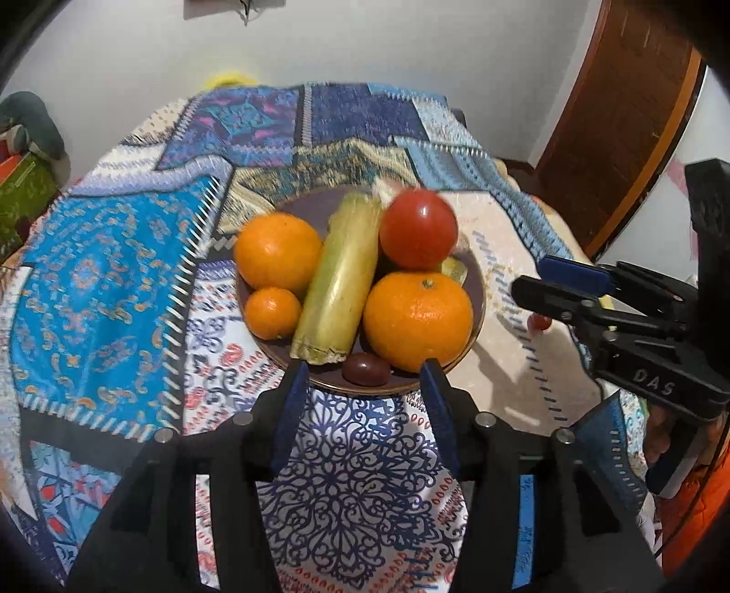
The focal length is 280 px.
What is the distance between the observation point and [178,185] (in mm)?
249

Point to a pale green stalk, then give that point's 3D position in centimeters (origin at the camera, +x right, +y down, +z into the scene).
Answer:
(340, 283), at (-1.5, -0.6, 15.7)

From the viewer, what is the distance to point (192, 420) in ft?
0.45

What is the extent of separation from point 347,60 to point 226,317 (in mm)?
1278

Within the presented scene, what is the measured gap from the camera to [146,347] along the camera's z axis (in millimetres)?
154

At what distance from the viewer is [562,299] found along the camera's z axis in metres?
0.12

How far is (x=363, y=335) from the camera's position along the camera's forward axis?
0.625ft

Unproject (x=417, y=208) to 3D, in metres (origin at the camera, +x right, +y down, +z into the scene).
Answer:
(0.028, -0.046, 0.146)

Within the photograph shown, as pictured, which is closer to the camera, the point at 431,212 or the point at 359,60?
the point at 431,212

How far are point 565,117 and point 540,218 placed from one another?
75.49 inches

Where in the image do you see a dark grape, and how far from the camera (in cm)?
(365, 370), 15.6 cm

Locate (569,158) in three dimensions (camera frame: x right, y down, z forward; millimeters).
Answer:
(1433, -959, 1421)

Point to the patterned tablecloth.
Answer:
[114, 292]

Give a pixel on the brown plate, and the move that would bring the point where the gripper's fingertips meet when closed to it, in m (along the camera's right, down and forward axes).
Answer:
[477, 292], offset (0.089, -0.036, 0.082)

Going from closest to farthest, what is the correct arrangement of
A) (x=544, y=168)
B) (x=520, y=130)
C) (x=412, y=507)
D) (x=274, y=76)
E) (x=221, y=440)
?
(x=221, y=440), (x=412, y=507), (x=274, y=76), (x=520, y=130), (x=544, y=168)

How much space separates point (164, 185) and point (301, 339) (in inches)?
10.58

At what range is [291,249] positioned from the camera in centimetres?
16.7

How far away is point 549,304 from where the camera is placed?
0.401 feet

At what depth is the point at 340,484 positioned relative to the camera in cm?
13.3

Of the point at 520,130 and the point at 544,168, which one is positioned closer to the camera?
the point at 520,130

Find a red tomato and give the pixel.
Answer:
(418,227)

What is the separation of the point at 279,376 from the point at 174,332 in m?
0.08
